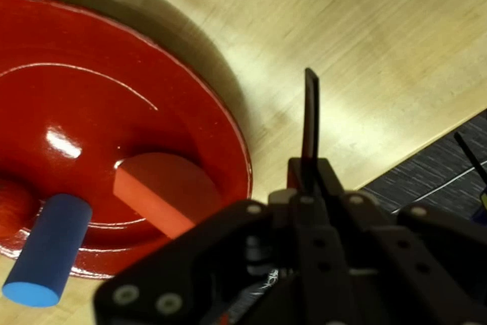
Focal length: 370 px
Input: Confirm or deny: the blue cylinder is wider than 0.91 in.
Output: Yes.
